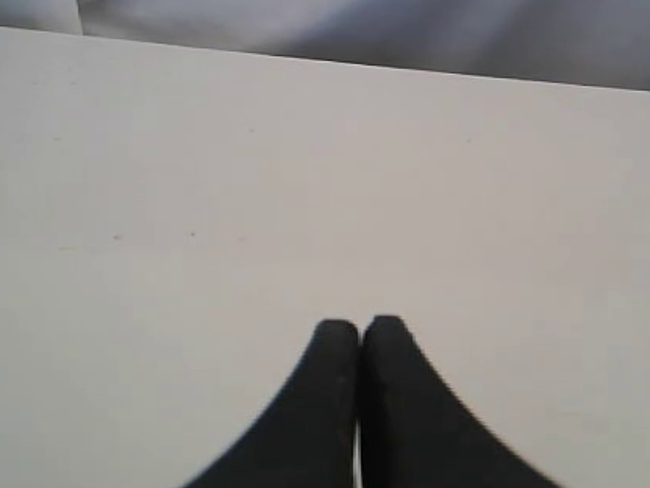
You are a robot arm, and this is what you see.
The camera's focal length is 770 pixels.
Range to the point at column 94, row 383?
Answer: About 36.5 centimeters from the camera.
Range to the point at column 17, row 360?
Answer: About 37.5 centimeters from the camera.
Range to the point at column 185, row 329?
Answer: About 39.7 centimeters from the camera.
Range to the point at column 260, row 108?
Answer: About 60.4 centimeters from the camera.
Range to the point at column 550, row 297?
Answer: About 43.0 centimeters from the camera.
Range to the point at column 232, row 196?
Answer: About 50.0 centimeters from the camera.
